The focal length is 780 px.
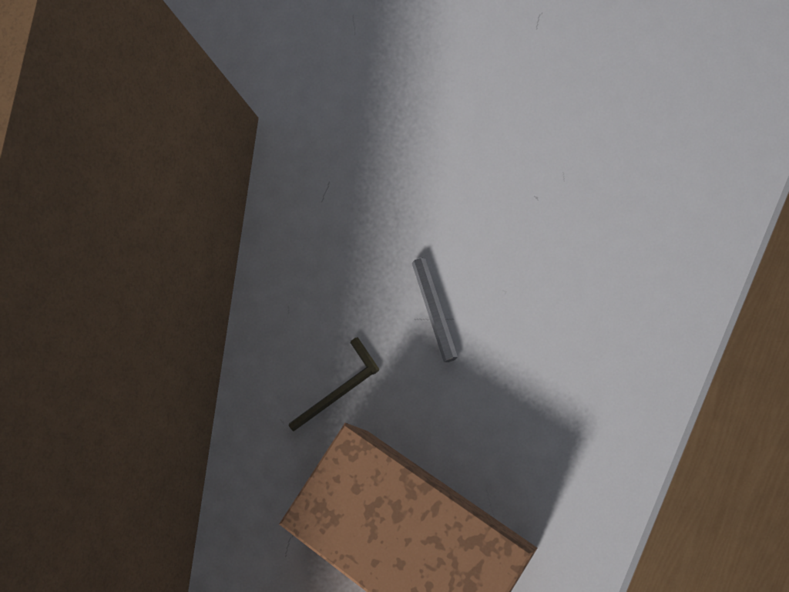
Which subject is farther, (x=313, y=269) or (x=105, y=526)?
(x=313, y=269)

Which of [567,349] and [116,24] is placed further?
[567,349]

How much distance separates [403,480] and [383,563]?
0.023 meters

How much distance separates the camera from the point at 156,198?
0.230 metres

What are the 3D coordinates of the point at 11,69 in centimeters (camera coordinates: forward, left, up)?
(17.4, 8.6, 5.1)

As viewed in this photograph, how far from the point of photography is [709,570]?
99.2 centimetres

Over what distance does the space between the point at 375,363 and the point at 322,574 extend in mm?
70

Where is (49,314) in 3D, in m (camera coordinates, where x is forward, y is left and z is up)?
(0.186, 0.082, -0.004)

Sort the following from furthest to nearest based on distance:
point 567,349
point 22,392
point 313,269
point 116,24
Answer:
point 313,269 → point 567,349 → point 116,24 → point 22,392

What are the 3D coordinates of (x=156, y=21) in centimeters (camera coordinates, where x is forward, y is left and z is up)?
(22.7, 6.9, 8.0)

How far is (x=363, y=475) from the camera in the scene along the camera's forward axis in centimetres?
22.6

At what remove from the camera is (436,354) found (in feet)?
0.851

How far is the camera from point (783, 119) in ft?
0.833

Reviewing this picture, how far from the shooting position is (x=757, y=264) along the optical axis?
0.805ft

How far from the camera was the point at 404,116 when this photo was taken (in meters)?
0.285

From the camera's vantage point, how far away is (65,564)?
0.195 m

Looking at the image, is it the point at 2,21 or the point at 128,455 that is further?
the point at 128,455

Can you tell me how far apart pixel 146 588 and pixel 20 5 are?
0.163m

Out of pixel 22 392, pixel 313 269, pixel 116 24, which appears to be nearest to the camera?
pixel 22 392

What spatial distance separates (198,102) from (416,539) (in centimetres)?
15.2

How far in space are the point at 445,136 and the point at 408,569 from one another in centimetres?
14.8

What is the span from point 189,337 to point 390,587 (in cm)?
10.1

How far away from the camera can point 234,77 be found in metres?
0.306
